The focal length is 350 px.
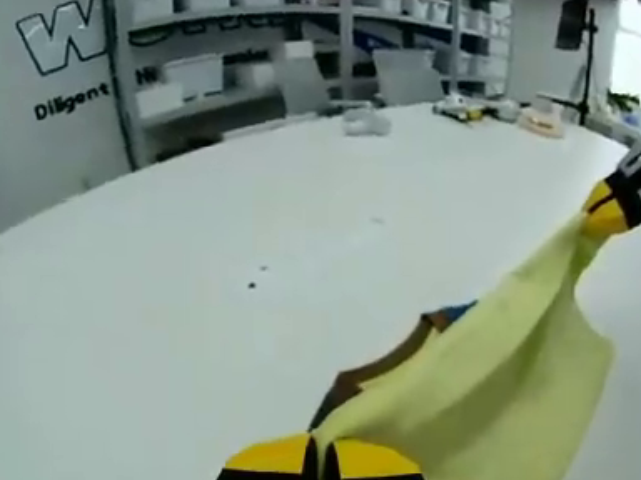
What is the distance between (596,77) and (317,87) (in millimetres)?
4365

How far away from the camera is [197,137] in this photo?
2388 millimetres

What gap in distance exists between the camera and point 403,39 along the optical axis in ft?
10.978

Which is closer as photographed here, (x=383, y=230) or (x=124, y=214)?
(x=383, y=230)

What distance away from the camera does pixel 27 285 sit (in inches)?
16.95

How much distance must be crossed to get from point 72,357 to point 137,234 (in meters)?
0.263

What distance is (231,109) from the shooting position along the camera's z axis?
8.063 ft

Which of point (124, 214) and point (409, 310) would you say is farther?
point (124, 214)

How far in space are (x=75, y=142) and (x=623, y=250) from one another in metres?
2.664

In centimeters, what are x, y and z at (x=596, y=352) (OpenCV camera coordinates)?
(29.5, 11.0, 27.9)

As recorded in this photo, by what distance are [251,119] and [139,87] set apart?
897mm

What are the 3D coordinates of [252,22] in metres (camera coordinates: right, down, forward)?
(-0.524, -1.716, 2.366)

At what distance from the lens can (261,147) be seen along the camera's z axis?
876 millimetres

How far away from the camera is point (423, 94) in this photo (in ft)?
4.995

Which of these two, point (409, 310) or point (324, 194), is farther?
point (324, 194)

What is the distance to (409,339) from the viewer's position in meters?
0.338

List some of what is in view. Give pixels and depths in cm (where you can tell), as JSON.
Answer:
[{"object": "broad white table", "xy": [169, 280], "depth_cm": 43.2}, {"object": "yellow garment", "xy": [494, 389]}, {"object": "brown collar band", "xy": [378, 364]}]

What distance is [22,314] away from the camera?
37.5cm
